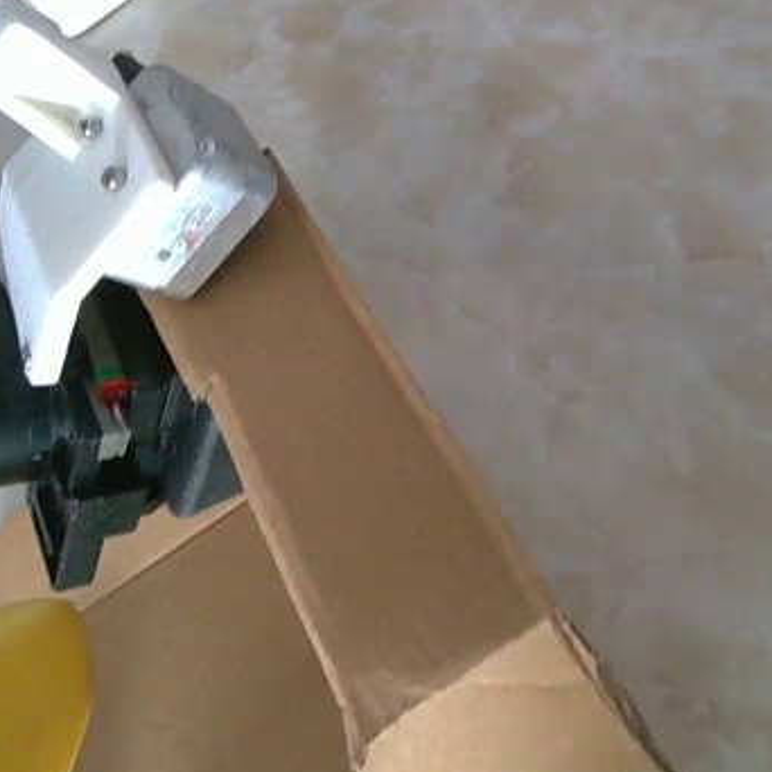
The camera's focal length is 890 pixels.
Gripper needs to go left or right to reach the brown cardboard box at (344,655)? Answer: left
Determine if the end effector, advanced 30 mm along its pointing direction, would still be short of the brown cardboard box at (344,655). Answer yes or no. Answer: Yes.
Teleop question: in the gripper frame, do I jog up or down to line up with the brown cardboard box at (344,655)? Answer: Down.
